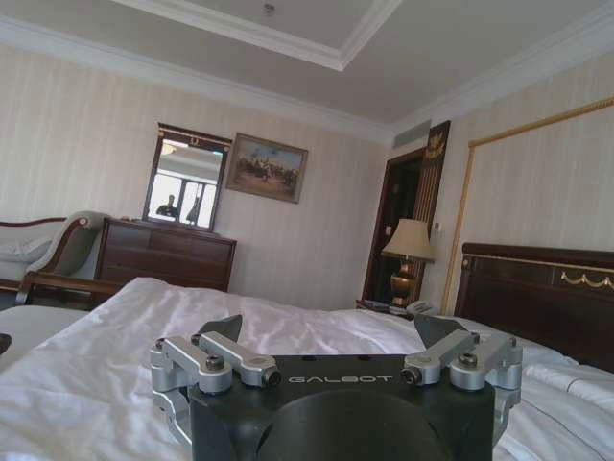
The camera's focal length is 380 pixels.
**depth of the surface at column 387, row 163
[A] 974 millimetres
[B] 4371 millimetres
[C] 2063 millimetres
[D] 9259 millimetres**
B

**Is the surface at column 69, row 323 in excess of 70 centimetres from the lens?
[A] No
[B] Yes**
B

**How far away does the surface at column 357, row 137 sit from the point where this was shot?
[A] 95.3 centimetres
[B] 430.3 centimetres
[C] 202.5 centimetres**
B

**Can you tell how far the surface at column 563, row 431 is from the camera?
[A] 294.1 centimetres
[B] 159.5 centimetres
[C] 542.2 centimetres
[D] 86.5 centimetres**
D

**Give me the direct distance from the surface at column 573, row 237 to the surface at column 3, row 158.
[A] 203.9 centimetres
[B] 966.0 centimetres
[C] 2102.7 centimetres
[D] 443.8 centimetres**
D

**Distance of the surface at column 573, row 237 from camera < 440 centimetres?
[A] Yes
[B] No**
A

